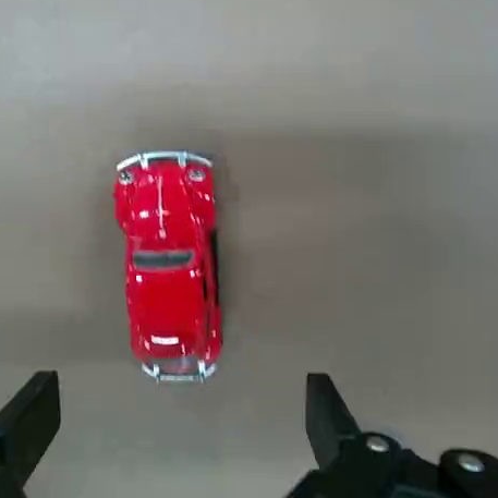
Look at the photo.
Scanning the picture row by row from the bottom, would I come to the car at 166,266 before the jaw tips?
No.

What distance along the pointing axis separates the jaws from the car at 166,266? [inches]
Approx. 1.2 inches.

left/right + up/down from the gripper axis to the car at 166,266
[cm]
Shift 1.0 centimetres to the left and 3.7 centimetres up.

